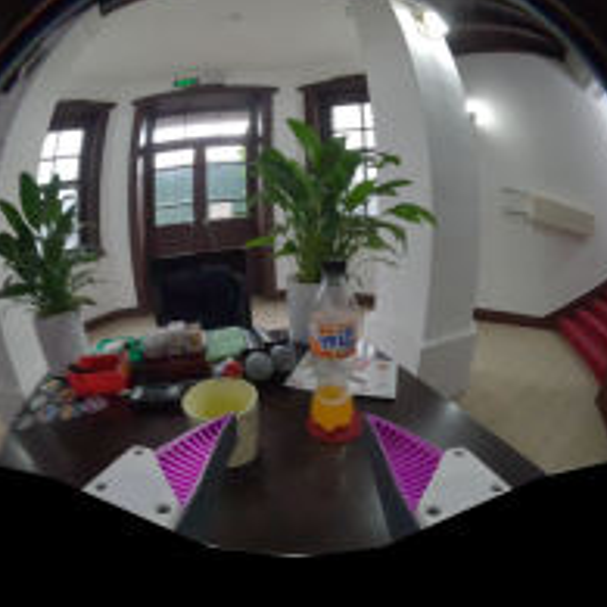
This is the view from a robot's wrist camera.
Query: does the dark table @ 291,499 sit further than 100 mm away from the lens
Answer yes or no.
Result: Yes.
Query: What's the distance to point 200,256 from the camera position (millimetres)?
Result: 1089
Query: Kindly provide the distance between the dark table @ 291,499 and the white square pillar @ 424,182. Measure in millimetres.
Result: 1277
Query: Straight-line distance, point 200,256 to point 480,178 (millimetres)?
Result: 3135
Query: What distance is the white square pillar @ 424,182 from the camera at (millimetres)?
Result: 1077
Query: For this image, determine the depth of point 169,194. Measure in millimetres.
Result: 3180
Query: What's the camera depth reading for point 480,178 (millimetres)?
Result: 2425
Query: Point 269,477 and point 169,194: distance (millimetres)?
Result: 3804
